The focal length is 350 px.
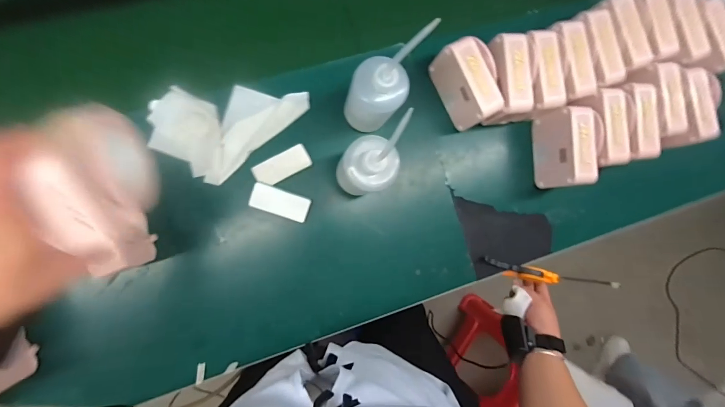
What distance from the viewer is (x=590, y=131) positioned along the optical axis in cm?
54.3

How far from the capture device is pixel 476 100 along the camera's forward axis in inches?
20.79

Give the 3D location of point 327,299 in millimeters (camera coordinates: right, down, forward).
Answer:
(-59, 161, 583)

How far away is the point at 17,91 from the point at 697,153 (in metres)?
1.37

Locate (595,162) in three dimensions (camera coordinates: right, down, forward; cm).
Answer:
(36.7, -6.4, 54.4)

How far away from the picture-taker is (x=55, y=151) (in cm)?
28.1

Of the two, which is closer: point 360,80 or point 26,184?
point 26,184

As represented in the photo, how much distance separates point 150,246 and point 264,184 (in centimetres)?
19.8

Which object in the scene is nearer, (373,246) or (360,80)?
(360,80)

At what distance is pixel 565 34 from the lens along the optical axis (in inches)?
21.46

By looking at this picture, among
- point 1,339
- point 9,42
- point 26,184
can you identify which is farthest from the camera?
point 9,42

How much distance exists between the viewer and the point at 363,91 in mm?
471

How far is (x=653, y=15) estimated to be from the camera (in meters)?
0.56

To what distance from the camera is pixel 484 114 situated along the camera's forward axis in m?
0.53

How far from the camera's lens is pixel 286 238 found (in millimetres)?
589

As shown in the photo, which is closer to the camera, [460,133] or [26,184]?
[26,184]

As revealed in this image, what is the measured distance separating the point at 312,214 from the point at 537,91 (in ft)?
1.34

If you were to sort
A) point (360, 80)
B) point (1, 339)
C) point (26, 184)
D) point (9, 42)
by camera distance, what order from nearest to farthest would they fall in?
point (26, 184)
point (1, 339)
point (360, 80)
point (9, 42)

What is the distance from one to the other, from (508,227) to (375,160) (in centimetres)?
33.5

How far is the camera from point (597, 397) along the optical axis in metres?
0.92

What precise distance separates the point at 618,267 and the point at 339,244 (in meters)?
1.41

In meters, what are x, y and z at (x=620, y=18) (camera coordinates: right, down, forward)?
(0.414, -0.297, 0.555)

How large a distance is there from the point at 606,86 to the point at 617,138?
0.09 m
